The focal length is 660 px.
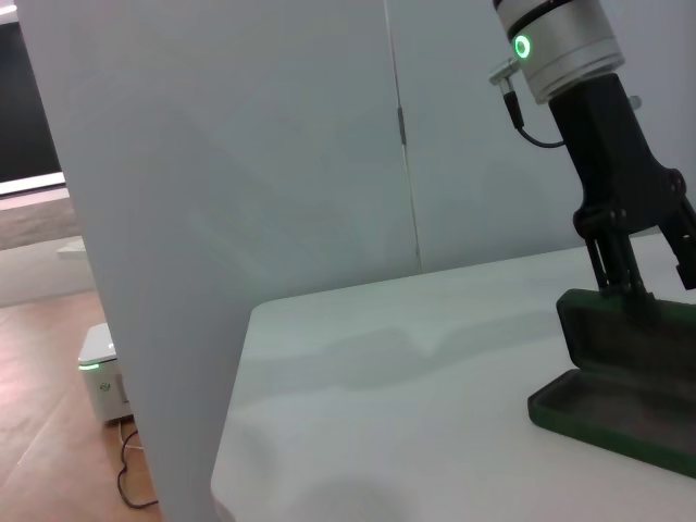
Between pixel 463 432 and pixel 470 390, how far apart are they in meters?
0.061

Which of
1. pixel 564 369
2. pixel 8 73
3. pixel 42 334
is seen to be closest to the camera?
pixel 564 369

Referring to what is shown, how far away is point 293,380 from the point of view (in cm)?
59.4

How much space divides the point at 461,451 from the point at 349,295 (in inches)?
13.81

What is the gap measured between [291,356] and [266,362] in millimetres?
25

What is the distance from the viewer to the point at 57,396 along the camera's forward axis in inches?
87.60

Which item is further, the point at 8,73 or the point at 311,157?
the point at 8,73

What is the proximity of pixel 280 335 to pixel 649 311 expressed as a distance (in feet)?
1.242

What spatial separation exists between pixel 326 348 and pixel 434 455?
21.3cm

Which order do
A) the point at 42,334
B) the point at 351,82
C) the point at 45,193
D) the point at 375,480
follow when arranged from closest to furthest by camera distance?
the point at 375,480 → the point at 351,82 → the point at 42,334 → the point at 45,193

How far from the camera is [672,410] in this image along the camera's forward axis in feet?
1.455

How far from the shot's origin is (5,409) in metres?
2.182

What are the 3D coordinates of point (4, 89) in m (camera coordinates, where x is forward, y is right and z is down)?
(3.588, -1.891, -0.937)

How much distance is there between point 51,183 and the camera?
419.1cm

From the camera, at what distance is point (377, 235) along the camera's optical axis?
0.840 metres

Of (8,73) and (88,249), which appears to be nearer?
(88,249)

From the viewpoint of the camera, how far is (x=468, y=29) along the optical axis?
77.3 centimetres

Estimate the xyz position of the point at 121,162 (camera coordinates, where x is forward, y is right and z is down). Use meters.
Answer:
(0.772, -0.272, -0.117)

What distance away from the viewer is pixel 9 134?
12.277 feet

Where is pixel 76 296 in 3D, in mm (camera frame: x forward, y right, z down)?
(3239, -1359, 162)

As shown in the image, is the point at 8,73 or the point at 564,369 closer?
the point at 564,369

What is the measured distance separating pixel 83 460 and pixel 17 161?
258.7cm

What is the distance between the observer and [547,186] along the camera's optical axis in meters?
0.855
